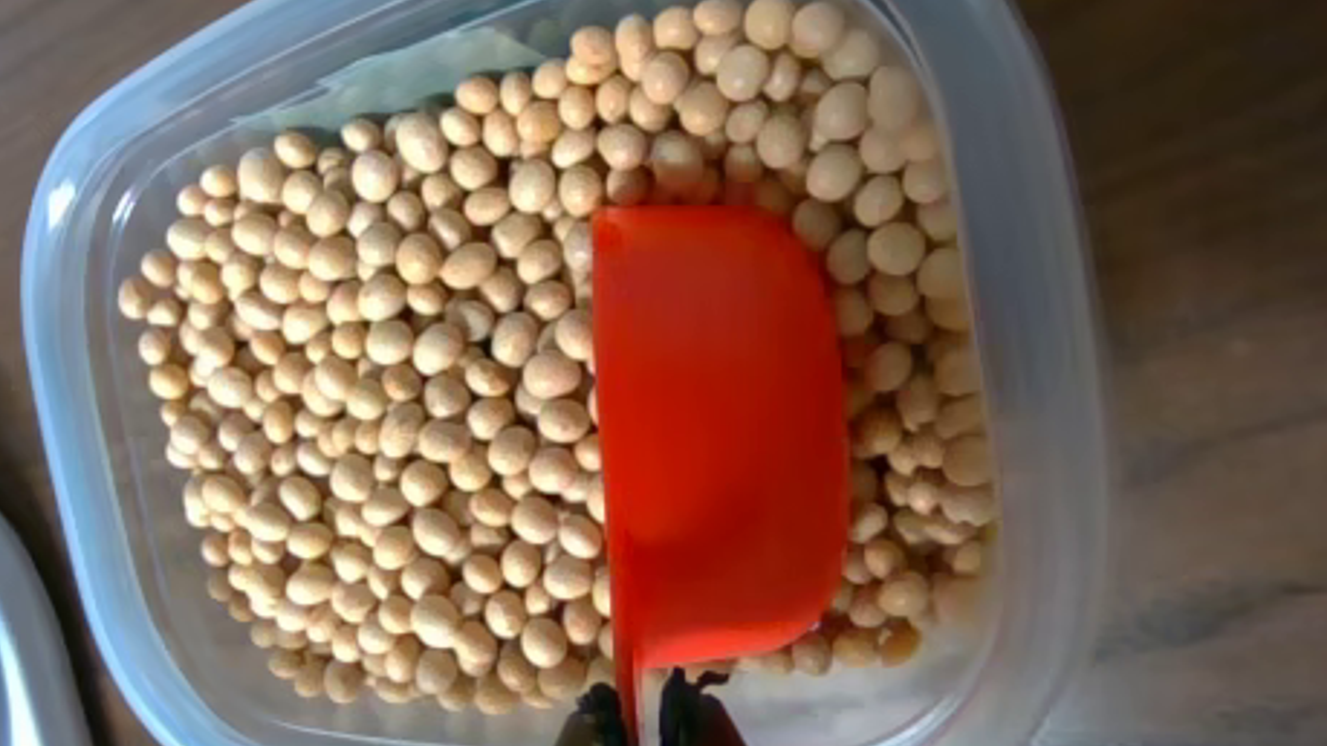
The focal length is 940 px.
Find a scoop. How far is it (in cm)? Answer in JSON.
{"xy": [721, 394], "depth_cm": 10.8}
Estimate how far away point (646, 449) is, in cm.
10.6
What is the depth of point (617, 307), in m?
0.11
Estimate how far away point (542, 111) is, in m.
0.13
